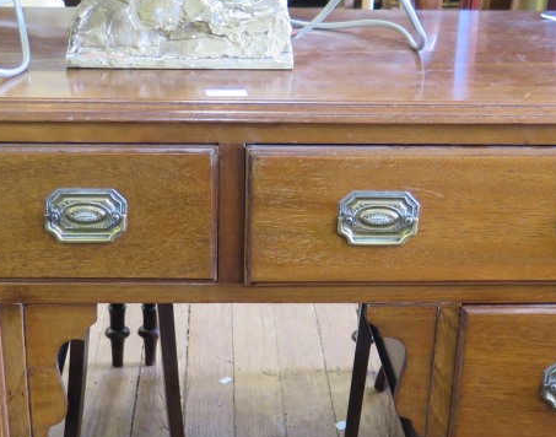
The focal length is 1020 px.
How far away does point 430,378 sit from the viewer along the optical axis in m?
1.00

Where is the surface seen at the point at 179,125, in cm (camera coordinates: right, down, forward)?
(-9, -8, 89)

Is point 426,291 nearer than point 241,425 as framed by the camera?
Yes

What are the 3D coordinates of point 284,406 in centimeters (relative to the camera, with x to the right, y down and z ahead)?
(1, 33, 177)

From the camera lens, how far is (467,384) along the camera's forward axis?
1.00 meters

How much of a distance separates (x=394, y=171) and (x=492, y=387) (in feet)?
0.81

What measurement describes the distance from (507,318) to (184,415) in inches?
34.7

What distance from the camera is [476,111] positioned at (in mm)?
909

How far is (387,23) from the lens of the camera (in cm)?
115

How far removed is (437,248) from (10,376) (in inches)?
16.7

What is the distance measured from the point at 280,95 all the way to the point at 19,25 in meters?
0.31

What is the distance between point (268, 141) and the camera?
907mm

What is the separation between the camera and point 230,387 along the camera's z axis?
183 centimetres

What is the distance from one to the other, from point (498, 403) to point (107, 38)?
526mm

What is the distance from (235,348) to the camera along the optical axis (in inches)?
77.8

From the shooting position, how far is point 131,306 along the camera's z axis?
2.18 meters

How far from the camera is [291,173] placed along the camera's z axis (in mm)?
911

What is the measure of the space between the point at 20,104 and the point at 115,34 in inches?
6.3

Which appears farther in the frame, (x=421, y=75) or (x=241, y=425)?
(x=241, y=425)

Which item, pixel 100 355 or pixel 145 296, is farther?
pixel 100 355

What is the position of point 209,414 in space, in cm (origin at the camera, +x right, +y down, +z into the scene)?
(-12, 34, 174)
